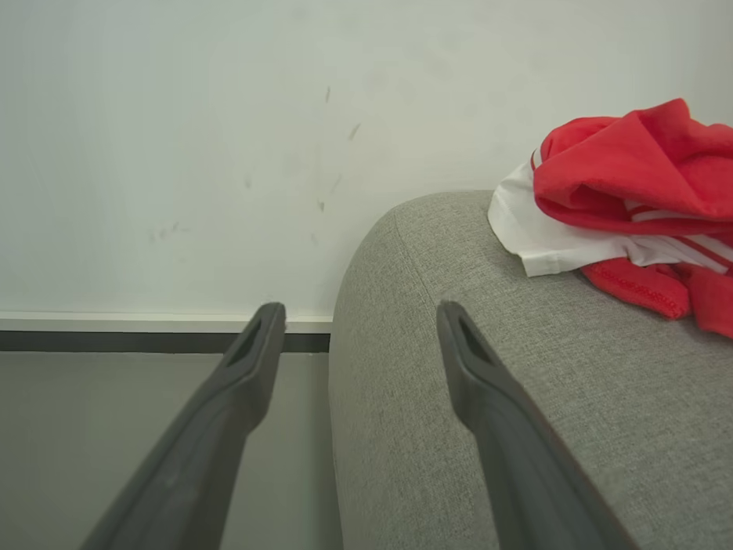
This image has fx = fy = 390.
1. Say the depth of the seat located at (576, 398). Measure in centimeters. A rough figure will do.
14
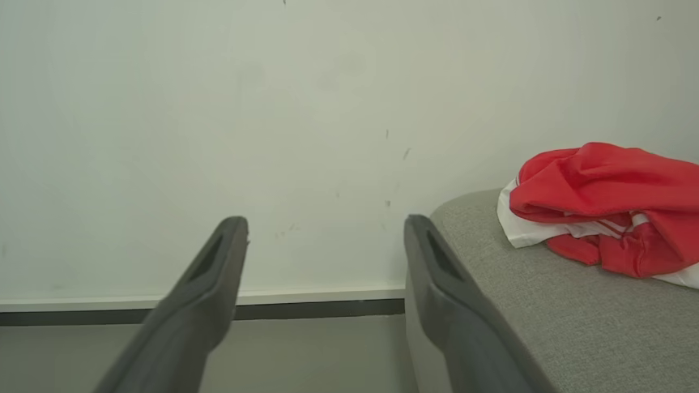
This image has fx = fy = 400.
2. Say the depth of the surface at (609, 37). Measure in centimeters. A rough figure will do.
60
